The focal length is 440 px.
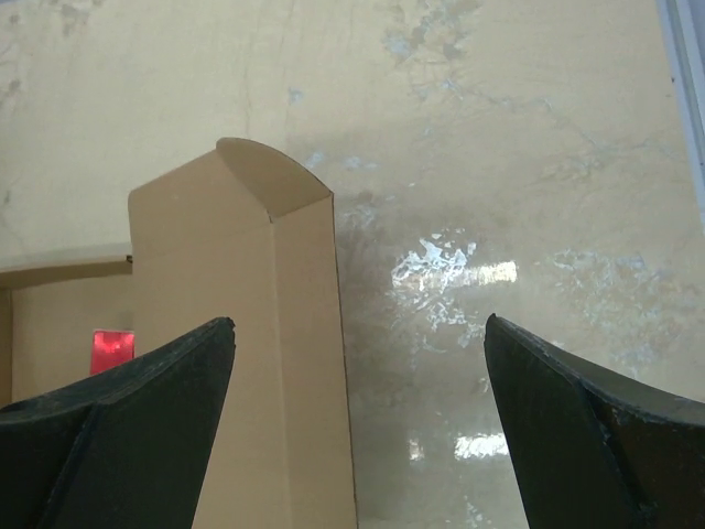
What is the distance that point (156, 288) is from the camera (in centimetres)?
33.5

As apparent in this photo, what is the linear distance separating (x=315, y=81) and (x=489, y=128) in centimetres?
17.4

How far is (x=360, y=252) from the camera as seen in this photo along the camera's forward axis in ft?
1.31

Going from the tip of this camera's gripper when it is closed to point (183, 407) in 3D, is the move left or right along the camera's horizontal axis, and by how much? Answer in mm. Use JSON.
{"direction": "left", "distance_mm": 42}

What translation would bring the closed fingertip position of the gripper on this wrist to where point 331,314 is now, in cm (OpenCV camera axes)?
(-1.4, 0.4, 6.7)

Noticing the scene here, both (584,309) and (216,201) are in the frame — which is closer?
(216,201)

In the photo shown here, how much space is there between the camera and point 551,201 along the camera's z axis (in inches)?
14.85

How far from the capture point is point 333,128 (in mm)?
415

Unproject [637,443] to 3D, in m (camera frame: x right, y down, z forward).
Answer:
(0.042, 0.026, 0.066)

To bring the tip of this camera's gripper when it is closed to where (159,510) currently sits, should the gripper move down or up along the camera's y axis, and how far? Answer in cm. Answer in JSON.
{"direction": "down", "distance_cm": 3.5}

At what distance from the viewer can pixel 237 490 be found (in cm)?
27.3

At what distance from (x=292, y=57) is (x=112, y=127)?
8.04 inches

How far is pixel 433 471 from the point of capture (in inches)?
14.59

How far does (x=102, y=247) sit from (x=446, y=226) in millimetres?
346

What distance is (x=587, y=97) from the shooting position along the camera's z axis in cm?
38.1

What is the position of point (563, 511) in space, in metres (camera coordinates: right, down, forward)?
(0.043, 0.051, 0.090)

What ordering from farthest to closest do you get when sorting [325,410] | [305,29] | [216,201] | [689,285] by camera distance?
[305,29] > [689,285] > [216,201] > [325,410]

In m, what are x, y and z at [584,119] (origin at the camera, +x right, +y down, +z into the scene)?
(0.197, -0.134, 0.380)

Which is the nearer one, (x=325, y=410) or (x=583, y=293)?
(x=325, y=410)

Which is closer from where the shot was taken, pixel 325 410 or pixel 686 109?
pixel 325 410

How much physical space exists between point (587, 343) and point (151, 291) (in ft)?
1.18

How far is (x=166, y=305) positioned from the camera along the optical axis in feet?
1.07

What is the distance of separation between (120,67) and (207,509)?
1.451 ft

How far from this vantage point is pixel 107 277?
43.4cm

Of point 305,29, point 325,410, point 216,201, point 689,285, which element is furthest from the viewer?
point 305,29

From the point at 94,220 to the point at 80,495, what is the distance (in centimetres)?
45.0

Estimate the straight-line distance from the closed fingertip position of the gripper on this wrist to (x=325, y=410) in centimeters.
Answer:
9.1
